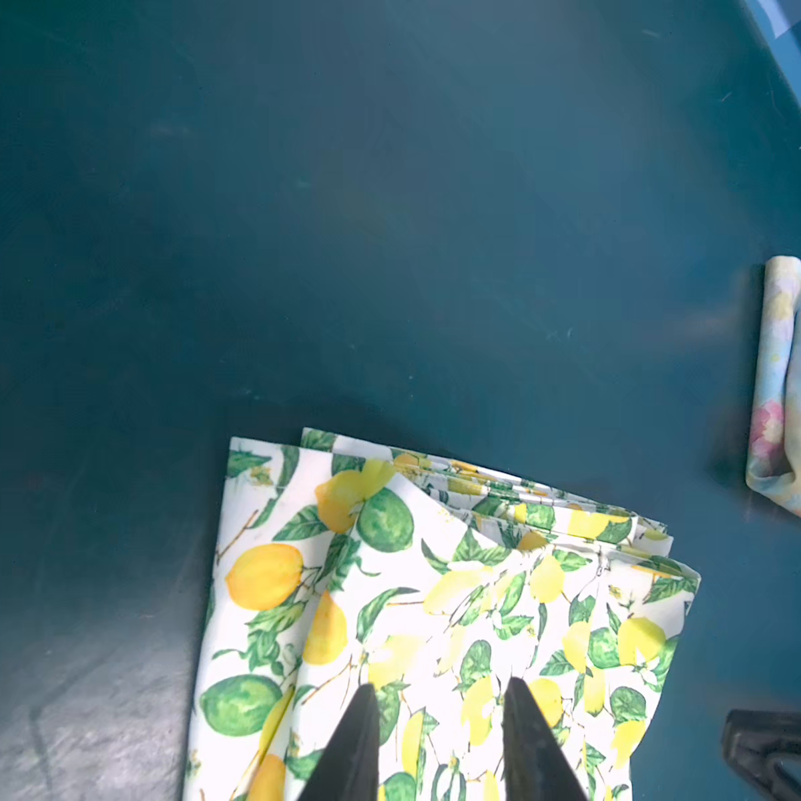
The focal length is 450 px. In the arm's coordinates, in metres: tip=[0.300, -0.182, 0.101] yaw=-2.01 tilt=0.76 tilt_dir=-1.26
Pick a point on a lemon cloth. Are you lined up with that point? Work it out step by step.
Lemon cloth: at (430, 577)
Spot straight below the gripper: (353, 593)
Error right in the image: about 0.026 m
Error up in the image: about 0.000 m
Image right, in the arm's axes = (cos(yaw), sin(yaw)) = (cos(-2.01), sin(-2.01)) = (-0.425, -0.905)
Image up, in the arm's axes = (-sin(yaw), cos(yaw)) = (0.905, -0.425)
Move = error right * image right + error up * image up = 0.026 * (-0.425, -0.905) + 0.000 * (0.905, -0.425) = (-0.011, -0.024) m
Target = tip + move = (0.300, -0.182) + (-0.011, -0.024) = (0.289, -0.206) m
Distance to move = sqrt((-0.011)^2 + (-0.024)^2) = 0.026 m
Lined up (within 0.02 m)? 0.026 >= 0.02, so no
